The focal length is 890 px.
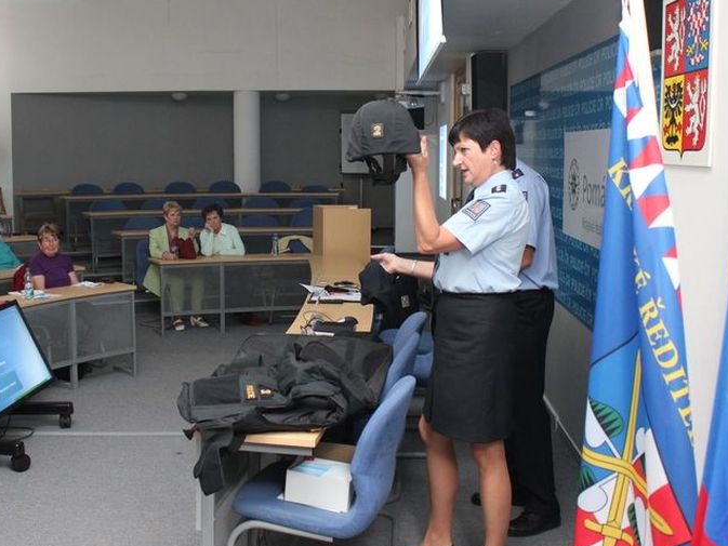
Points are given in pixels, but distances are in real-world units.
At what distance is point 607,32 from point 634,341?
2.54 meters

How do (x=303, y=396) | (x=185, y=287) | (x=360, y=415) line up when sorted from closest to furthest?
(x=303, y=396)
(x=360, y=415)
(x=185, y=287)

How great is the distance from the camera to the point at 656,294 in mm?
1910

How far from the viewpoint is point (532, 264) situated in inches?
145

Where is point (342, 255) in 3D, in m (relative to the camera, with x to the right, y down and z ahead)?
(-0.19, -0.16, 7.99)

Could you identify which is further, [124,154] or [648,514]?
[124,154]

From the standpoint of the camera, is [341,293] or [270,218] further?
[270,218]

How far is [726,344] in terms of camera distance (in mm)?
1669

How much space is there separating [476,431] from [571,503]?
1.40m

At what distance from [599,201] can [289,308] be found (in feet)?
15.0

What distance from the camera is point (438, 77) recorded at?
10004 mm

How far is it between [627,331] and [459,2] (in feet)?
10.2

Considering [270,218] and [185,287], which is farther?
[270,218]

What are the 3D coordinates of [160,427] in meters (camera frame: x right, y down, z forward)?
(-1.23, 0.94, 5.40)

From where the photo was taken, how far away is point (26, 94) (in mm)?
13531

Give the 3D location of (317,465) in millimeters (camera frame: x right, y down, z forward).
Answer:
(-161, 663, 3089)

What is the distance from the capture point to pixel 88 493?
4.34m

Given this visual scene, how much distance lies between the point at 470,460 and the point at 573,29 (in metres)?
2.38

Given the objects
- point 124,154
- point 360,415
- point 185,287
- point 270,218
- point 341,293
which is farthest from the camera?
point 124,154

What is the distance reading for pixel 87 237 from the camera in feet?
39.0

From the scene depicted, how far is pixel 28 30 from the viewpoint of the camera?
13.2 m

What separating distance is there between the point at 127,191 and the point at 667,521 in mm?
12392

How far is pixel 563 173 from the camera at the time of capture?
514cm
